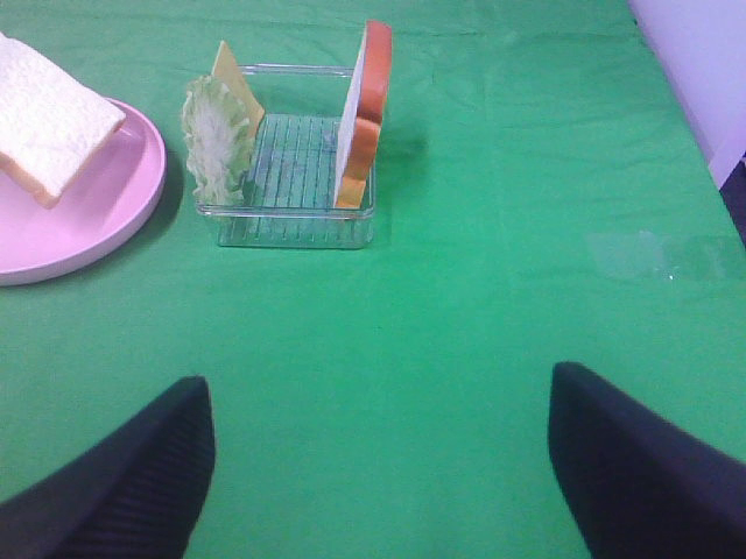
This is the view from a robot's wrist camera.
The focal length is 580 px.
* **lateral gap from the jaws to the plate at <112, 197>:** 206 mm left
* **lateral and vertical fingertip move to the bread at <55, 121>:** 241 mm left, 8 mm up
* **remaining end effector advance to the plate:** 370 mm
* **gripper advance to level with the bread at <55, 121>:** 373 mm
